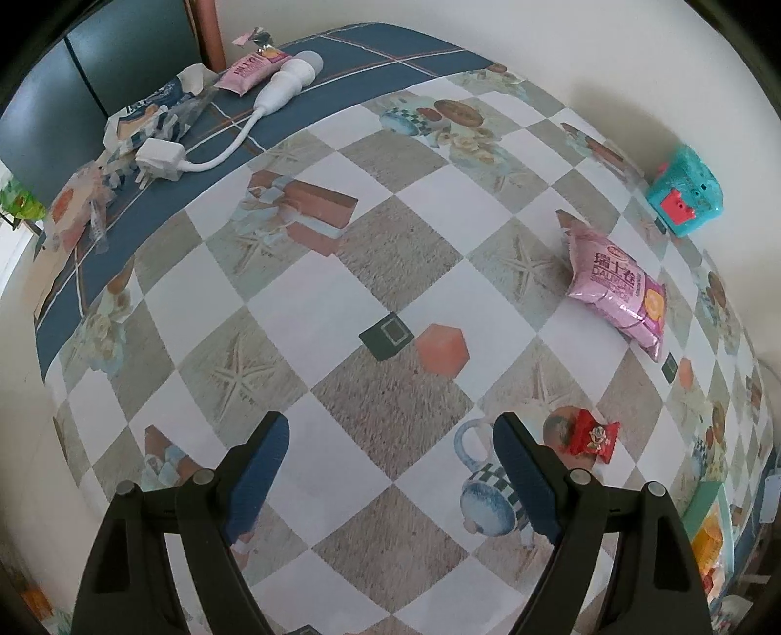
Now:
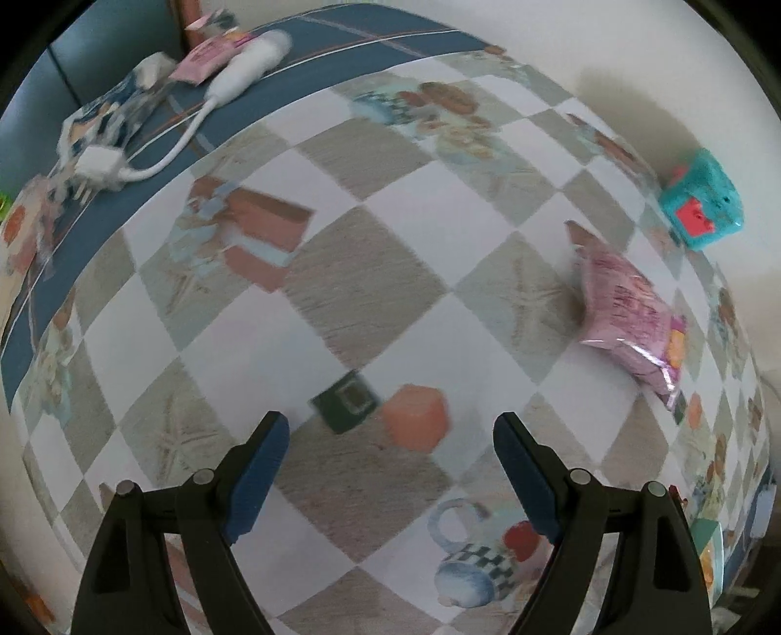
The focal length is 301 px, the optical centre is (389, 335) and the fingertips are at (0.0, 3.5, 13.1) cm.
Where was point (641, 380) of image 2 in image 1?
[626, 334]
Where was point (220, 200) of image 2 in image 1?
[279, 189]
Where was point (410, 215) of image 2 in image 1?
[431, 203]
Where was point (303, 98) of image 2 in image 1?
[340, 111]
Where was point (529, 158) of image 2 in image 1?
[525, 161]
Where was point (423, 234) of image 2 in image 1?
[442, 217]
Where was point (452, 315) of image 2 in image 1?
[466, 275]
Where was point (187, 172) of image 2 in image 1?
[244, 166]
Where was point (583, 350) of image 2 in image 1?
[573, 306]
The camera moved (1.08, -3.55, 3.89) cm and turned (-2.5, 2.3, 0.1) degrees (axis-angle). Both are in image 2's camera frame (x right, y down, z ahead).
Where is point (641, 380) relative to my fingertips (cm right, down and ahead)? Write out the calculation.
In image 1: (626, 334)
Lens distortion: too large to triangulate
Depth by eye ≈ 14.3 cm
Right of the camera ≈ 16.4 cm
Down from the camera ≈ 2.9 cm
From the fingertips = (right, down, depth) − fingertips = (16.4, 2.9, 14.3) − (0.0, 3.5, 13.1) = (16.4, -0.6, 1.2) cm
Is that point where the fingertips would close? no
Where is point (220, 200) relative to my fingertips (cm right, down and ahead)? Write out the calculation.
In image 1: (279, 189)
Lens distortion: too large to triangulate
Depth by eye ≈ 14.2 cm
Right of the camera ≈ -9.8 cm
Down from the camera ≈ -7.9 cm
From the fingertips = (right, down, depth) − fingertips = (-9.8, -7.9, 14.2) − (0.0, 3.5, 13.1) = (-9.8, -11.4, 1.1) cm
Is that point where the fingertips would close? no
